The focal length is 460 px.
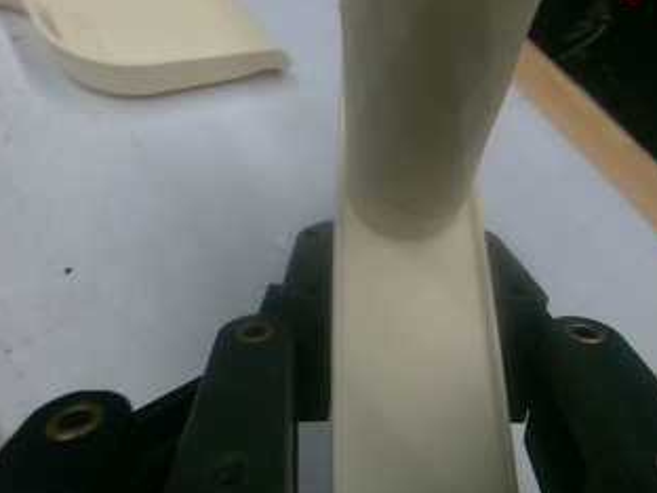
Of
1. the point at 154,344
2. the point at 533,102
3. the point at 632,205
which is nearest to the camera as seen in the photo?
the point at 154,344

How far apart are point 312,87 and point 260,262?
11.2 centimetres

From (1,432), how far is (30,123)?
11.9cm

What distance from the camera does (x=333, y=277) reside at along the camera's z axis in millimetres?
85

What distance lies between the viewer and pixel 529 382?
0.075 metres

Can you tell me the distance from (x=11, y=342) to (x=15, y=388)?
0.048 ft

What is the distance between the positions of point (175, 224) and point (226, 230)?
0.062 feet

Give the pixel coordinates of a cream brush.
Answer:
(426, 312)

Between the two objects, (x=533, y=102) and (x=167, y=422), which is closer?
(x=167, y=422)

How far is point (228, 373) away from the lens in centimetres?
6.4

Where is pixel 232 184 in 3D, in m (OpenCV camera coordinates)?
(-0.040, -0.026, 0.195)

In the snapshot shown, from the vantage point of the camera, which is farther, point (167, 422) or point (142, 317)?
point (142, 317)

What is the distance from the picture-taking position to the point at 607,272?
0.222m

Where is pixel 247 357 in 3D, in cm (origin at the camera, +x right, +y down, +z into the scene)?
(-1.2, 1.6, 6.8)

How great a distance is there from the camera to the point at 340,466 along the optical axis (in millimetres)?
67

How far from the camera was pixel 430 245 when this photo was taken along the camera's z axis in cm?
8.7

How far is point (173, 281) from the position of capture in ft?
0.546

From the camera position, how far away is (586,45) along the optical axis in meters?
1.556
